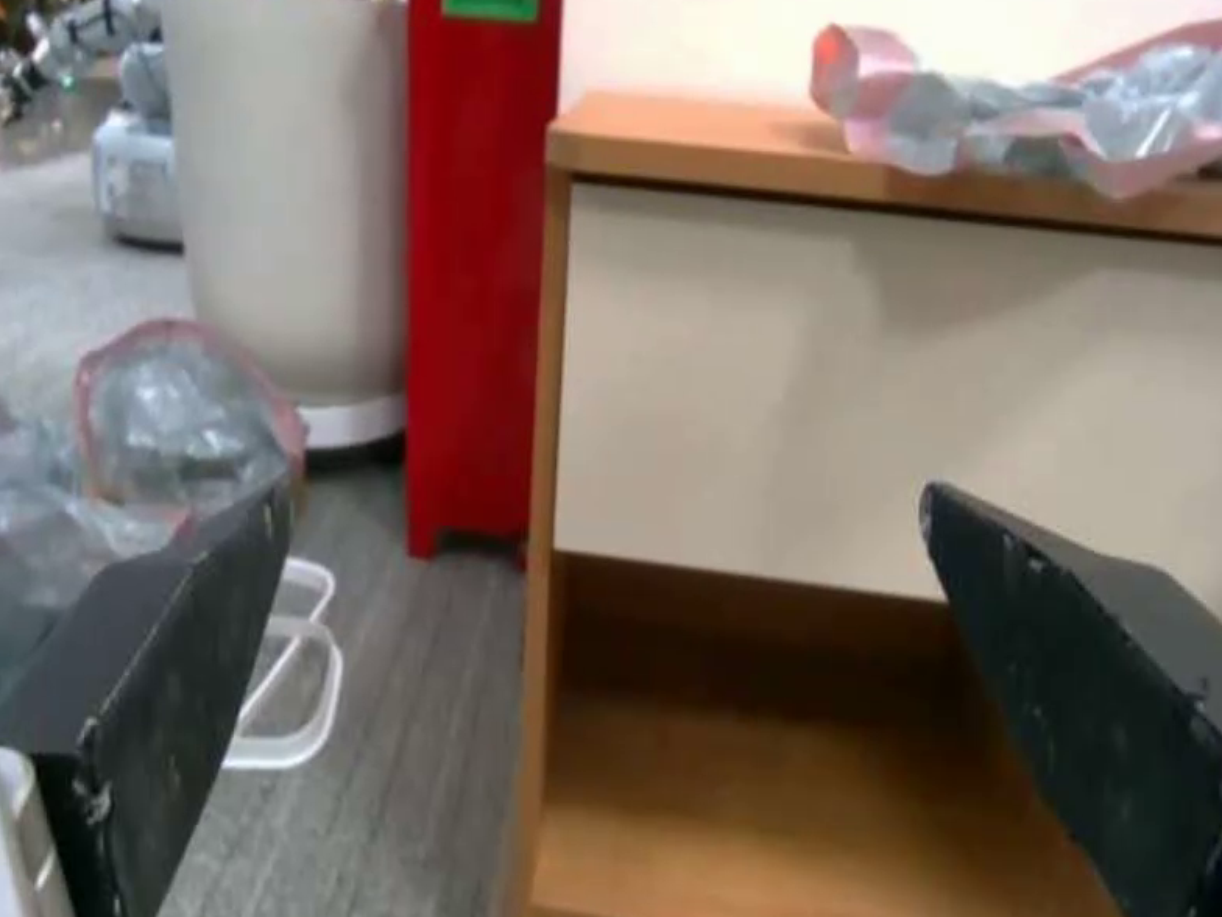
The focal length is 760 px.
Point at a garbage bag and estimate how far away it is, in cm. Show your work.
Pixel: (183, 420)
Edge pixels: (77, 417), (298, 417)
Apparent span = 298 − 77 = 221 px
Physical span ≈ 26.1 cm
Distance = focal length × physical span / apparent span = 760 × 26.1 / 221 = 89.8 cm
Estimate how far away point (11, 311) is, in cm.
158.6
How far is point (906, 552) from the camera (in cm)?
39.2
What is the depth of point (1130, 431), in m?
0.356
